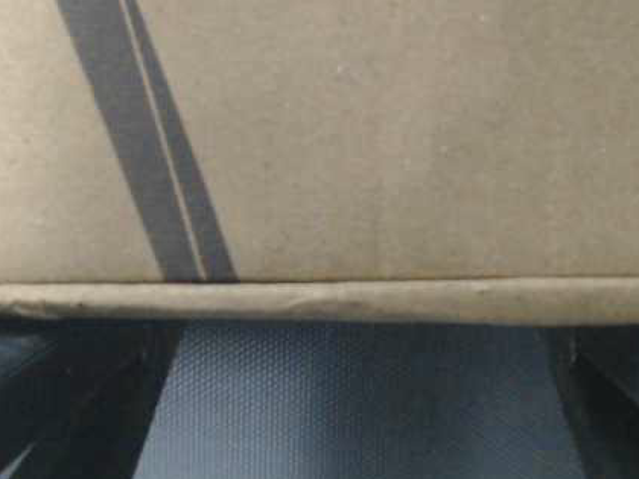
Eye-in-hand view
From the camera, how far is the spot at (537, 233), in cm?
about 9.3cm
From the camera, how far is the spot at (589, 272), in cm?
about 9.4cm
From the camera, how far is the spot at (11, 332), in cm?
about 10.4cm
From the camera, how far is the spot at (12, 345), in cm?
about 10.0cm
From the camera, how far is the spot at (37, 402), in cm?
about 9.8cm
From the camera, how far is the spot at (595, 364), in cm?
about 12.4cm
